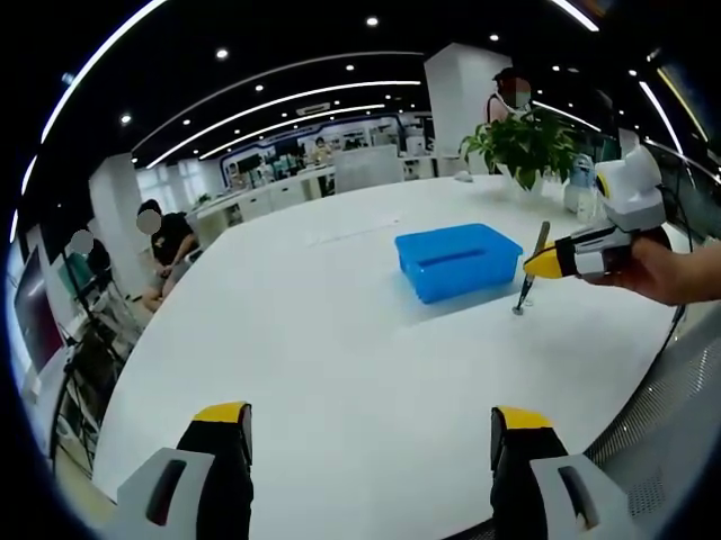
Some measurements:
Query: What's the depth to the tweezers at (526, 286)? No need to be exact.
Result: 24 centimeters
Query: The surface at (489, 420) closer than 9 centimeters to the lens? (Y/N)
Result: N
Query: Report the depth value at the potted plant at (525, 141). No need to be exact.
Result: 45 centimeters
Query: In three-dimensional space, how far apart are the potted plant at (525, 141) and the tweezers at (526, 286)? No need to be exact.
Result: 51 centimeters
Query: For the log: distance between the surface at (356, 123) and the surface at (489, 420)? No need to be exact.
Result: 527 centimeters
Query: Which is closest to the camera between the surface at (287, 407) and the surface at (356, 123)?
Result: The surface at (287, 407)
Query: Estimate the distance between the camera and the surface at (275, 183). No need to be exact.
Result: 231 centimeters
